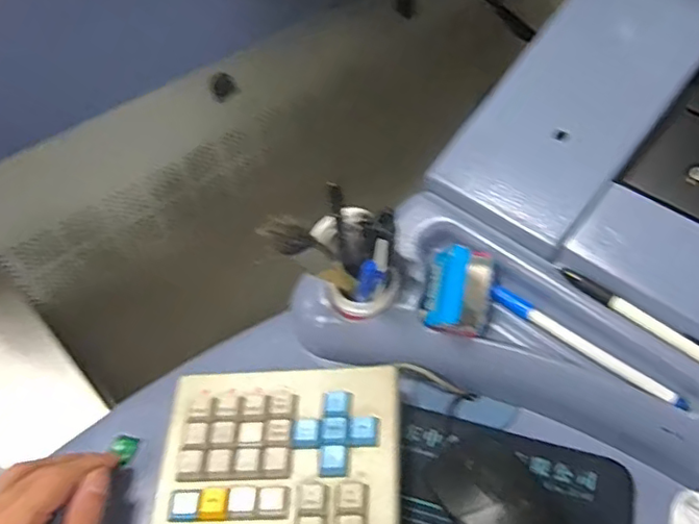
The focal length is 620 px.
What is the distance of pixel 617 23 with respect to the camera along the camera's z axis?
1.562 feet

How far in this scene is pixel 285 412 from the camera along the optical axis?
42.5 cm

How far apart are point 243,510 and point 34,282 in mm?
549

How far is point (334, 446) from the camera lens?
0.406 meters

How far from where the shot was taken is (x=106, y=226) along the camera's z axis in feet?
2.805

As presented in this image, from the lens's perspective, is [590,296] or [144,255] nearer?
[590,296]

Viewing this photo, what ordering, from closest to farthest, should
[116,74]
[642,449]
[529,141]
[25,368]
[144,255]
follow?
[642,449], [529,141], [25,368], [116,74], [144,255]

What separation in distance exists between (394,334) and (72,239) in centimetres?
54.4

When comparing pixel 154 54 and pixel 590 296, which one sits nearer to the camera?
pixel 590 296

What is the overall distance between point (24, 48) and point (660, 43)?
60.1cm

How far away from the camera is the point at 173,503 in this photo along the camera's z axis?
1.325ft

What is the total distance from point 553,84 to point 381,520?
13.61 inches

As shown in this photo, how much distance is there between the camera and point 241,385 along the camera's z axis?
446 mm

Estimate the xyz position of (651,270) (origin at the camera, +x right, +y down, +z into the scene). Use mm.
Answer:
(202, 6, 397)

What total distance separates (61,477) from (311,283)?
0.707 ft

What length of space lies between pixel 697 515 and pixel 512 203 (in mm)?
242

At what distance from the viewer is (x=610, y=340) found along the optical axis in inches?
15.69

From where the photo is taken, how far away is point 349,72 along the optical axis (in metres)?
0.997

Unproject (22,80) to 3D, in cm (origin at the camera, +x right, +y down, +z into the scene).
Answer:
(-33.8, -18.8, 67.8)

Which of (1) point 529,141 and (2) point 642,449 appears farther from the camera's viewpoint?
(1) point 529,141

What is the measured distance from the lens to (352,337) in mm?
480

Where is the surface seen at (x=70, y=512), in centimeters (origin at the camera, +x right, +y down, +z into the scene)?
(-17.3, 15.6, 39.6)

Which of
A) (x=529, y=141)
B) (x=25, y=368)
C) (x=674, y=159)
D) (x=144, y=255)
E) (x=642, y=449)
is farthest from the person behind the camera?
(x=144, y=255)
